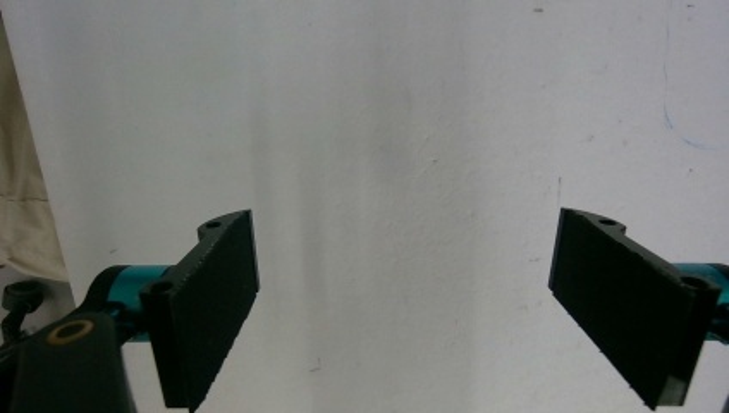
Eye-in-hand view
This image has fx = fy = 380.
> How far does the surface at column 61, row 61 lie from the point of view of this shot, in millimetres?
147 millimetres from the camera.
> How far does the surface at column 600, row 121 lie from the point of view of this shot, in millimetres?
196 millimetres from the camera.
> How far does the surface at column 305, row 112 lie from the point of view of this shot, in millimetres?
167 millimetres from the camera.
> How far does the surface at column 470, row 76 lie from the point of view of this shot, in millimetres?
178 millimetres from the camera.
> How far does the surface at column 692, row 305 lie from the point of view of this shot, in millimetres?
62 millimetres from the camera.
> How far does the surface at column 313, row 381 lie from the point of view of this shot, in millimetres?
190 millimetres from the camera.
